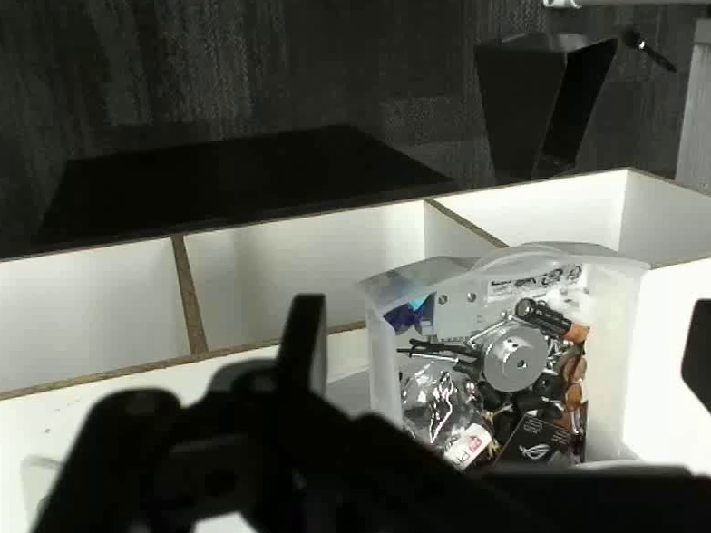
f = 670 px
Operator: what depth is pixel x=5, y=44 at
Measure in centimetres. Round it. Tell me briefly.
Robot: Relative to the camera, pixel x=5, y=44 sits at a depth of 107 cm.
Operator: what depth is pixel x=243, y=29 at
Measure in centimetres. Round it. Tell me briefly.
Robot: Relative to the camera, pixel x=243, y=29 sits at a depth of 115 cm.
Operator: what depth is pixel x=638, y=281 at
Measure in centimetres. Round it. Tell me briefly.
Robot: Relative to the camera, pixel x=638, y=281 sits at a depth of 37 cm.
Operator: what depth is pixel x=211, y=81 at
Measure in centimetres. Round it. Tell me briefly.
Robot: Relative to the camera, pixel x=211, y=81 sits at a depth of 117 cm.
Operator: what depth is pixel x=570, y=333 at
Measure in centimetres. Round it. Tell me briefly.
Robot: Relative to the camera, pixel x=570, y=333 sits at a depth of 41 cm.
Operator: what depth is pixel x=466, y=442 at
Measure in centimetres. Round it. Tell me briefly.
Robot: Relative to the camera, pixel x=466, y=442 sits at a depth of 40 cm.
